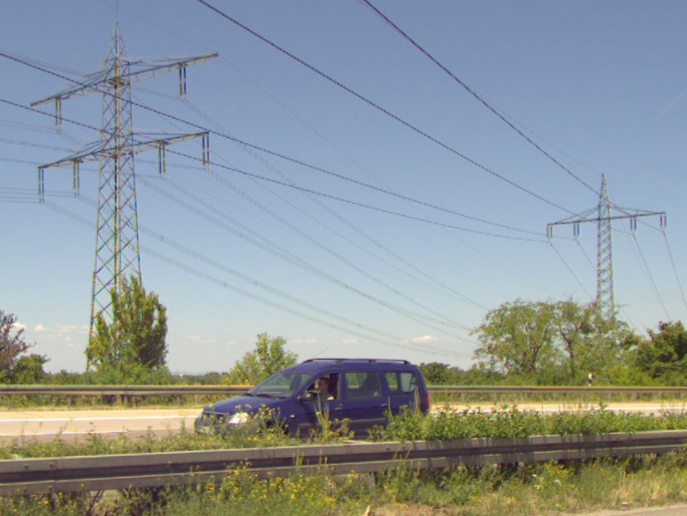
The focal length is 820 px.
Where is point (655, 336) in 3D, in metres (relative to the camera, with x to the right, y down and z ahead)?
(19.12, 4.86, 55.15)

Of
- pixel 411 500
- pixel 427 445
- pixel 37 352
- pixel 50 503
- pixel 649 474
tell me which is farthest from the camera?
pixel 37 352

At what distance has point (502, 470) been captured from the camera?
34.1 ft

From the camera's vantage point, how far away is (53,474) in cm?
650

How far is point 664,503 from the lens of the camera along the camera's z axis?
9.22m

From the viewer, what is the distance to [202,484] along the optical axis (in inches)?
286

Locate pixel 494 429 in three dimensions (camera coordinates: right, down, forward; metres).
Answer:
(1.76, 1.96, 10.01)

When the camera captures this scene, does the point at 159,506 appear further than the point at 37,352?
No

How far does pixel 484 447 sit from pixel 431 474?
0.70 m

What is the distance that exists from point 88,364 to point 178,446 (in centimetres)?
2301

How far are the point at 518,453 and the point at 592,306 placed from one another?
6348 cm

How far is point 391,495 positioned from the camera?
7.93m

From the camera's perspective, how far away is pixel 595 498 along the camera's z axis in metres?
9.41

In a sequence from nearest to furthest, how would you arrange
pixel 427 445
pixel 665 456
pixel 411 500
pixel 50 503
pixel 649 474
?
pixel 50 503 → pixel 411 500 → pixel 427 445 → pixel 649 474 → pixel 665 456

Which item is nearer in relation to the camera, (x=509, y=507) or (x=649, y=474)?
(x=509, y=507)

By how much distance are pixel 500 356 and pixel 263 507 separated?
209ft

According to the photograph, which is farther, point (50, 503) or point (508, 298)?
point (508, 298)

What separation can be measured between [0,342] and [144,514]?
85.4ft

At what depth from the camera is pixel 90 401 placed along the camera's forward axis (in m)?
24.7

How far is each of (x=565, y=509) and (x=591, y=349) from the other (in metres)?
57.1

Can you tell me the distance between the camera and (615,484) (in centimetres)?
1010

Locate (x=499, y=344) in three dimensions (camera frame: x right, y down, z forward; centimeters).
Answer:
(1153, 639, 6460)

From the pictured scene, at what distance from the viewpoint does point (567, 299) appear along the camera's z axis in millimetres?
67739
